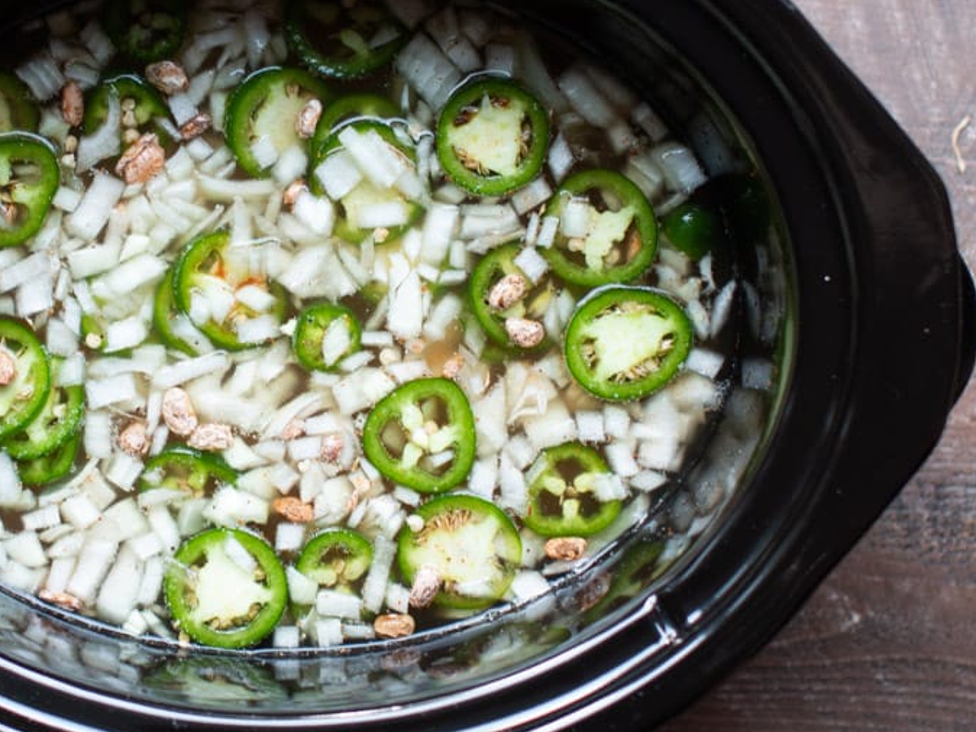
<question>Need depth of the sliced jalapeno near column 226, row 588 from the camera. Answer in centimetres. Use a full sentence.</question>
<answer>The sliced jalapeno near column 226, row 588 is at a depth of 61.5 cm.</answer>
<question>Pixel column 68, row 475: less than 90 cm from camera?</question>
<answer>yes</answer>
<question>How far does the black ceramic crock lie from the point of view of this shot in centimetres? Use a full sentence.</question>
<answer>The distance from the camera to the black ceramic crock is 56.1 cm.</answer>
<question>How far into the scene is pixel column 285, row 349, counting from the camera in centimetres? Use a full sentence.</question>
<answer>The image puts pixel column 285, row 349 at a depth of 62.3 cm.</answer>
